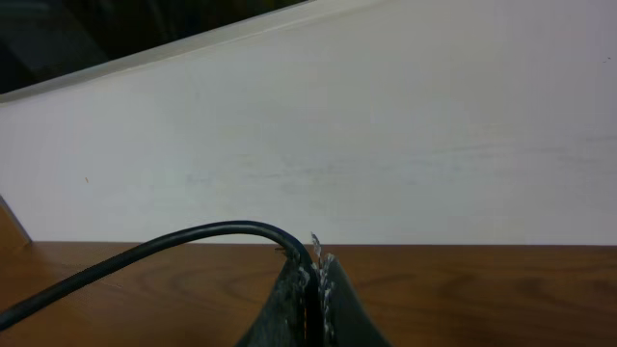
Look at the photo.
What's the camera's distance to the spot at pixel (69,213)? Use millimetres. approximately 750 mm
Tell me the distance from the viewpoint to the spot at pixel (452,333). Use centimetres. approximately 34.8 cm
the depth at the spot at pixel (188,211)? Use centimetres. approximately 61.7 cm
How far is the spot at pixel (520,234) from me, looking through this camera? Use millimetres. approximately 437 mm
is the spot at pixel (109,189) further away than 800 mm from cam no
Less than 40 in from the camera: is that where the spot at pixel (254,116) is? yes
